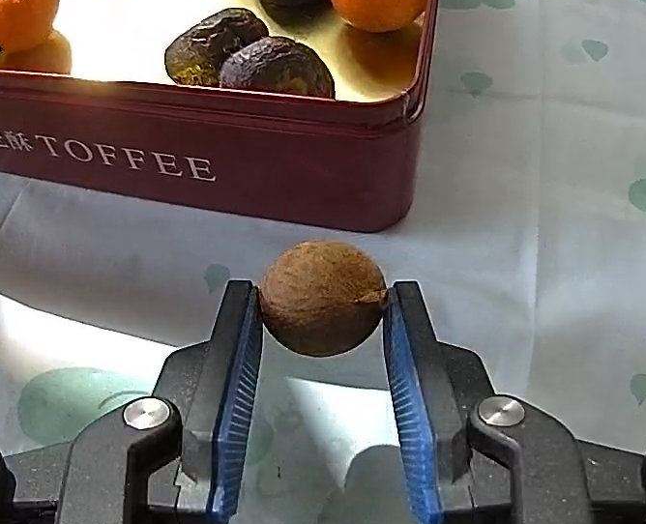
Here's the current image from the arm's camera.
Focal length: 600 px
Prompt: Looking at this photo, is the spot at pixel x=206, y=413 or the spot at pixel x=612, y=198 farther from where the picture was taken?
1: the spot at pixel x=612, y=198
2: the spot at pixel x=206, y=413
Response: 1

Prompt: Find the difference in distance from the camera, the spot at pixel x=291, y=395 versus the spot at pixel x=450, y=422.
1: 4.5 cm
2: 7.4 cm
Response: 2

Prompt: How much extra distance from the camera does the spot at pixel x=341, y=9 have compared with the spot at pixel x=180, y=154?
1: 2.2 cm
2: 4.8 cm
Response: 2

Prompt: Check whether the distance from the camera to the spot at pixel x=105, y=72 is below 30 cm.
1: No
2: Yes
Response: 2

Prompt: The spot at pixel x=206, y=413 and the spot at pixel x=612, y=198: distance?
1: 15.2 cm
2: 60.6 cm
3: 30.4 cm
4: 7.6 cm
Response: 1

